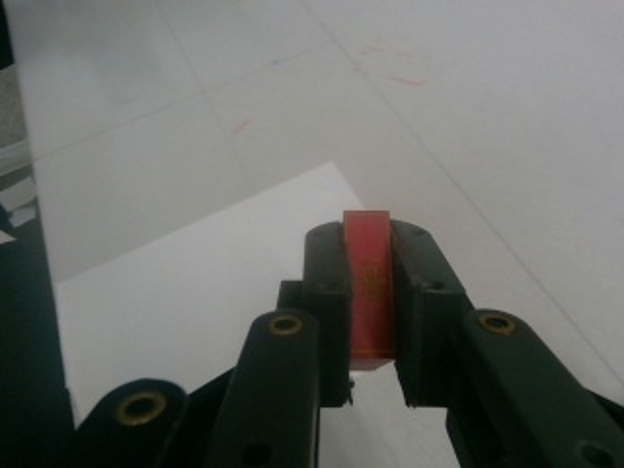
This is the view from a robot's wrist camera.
Prompt: Pick the nearer of pixel (219, 404) and pixel (102, 392).
Response: pixel (219, 404)

Prompt: Report the depth value at pixel (279, 55). [cm] A rough figure will do.
Response: around 27cm

Prompt: Give the depth of pixel (172, 322) relative to the camera. [cm] A rough figure will do.
Response: around 19cm

